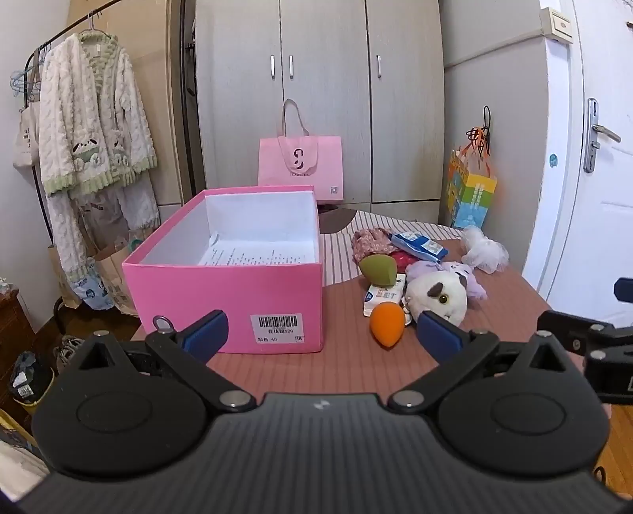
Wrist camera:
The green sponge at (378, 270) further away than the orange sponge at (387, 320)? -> Yes
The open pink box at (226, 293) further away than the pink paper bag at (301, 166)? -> No
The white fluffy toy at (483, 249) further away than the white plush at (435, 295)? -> Yes
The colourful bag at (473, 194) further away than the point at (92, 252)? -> No
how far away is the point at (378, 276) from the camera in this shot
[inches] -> About 14.7 in
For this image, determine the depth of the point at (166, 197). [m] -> About 1.274 m
